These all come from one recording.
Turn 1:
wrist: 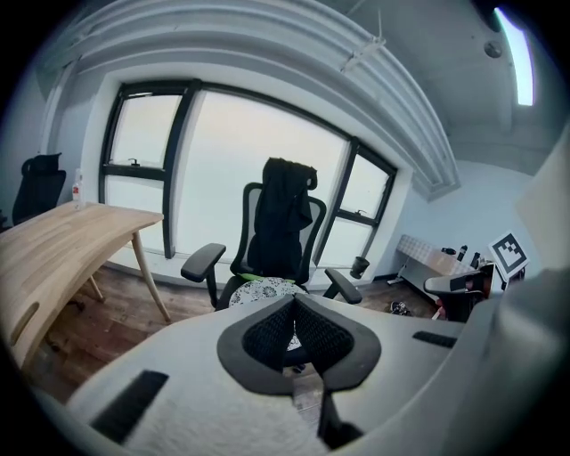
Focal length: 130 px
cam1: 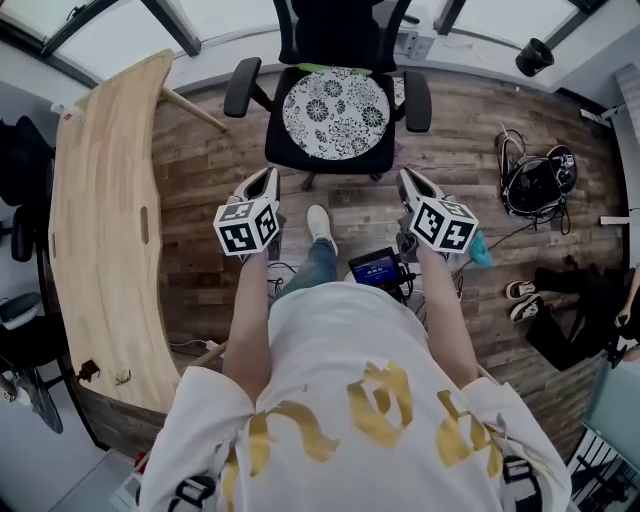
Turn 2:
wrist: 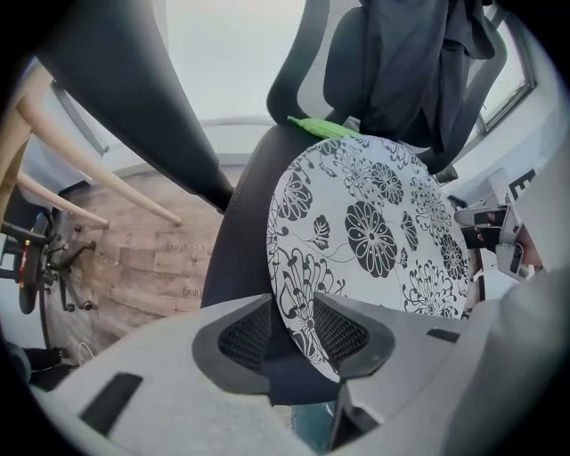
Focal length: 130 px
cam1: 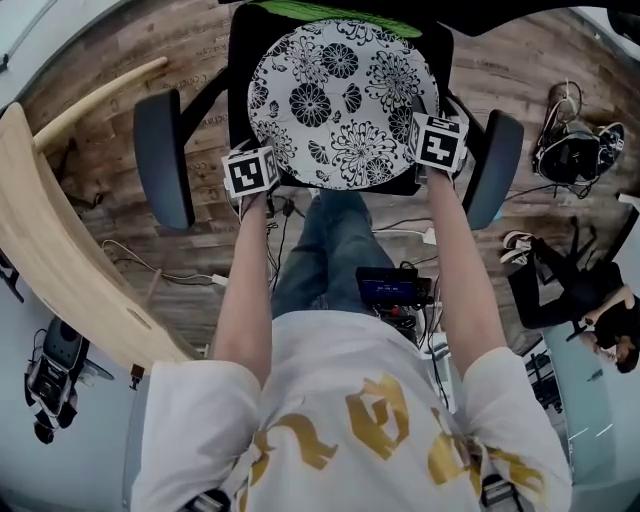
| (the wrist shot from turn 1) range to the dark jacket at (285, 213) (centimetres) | 75.9 |
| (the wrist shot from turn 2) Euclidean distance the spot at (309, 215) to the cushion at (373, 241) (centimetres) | 9.4 |
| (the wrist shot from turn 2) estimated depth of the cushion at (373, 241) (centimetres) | 15.6 |
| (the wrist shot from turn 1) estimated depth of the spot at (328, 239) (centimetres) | 163.2 |
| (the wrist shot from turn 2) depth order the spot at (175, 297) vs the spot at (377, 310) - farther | spot at (175, 297) |
